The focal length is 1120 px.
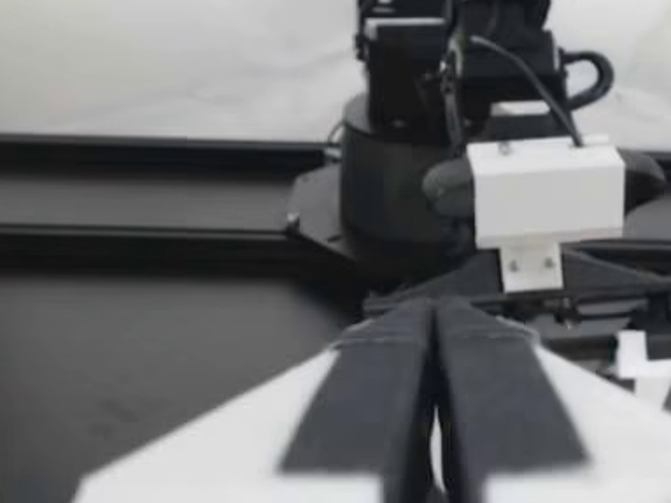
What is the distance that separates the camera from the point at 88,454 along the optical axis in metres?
0.58

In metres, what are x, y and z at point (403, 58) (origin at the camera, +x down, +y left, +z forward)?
(-0.116, -0.041, 0.672)

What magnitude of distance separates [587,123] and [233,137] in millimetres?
290

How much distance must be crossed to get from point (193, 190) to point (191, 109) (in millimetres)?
122

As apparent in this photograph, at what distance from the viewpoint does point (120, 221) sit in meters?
0.77

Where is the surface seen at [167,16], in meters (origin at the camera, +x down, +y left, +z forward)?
(-0.180, 0.128, 0.876)

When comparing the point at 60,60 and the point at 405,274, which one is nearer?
the point at 405,274

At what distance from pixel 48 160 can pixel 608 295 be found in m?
0.54

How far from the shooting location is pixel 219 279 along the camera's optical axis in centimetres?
73.0

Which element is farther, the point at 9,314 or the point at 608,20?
the point at 608,20

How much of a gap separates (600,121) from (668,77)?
0.07 metres

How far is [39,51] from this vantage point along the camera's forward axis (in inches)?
34.68

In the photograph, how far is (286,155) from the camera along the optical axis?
2.750ft

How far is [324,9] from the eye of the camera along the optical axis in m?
0.88

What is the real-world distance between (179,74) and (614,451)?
851 millimetres

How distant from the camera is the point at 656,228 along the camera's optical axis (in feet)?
2.51

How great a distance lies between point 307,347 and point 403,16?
0.21 m

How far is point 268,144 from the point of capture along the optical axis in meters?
0.85

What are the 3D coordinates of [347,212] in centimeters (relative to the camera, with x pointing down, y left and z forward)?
(-2.5, -0.8, 73.9)

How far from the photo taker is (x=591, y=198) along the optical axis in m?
0.39
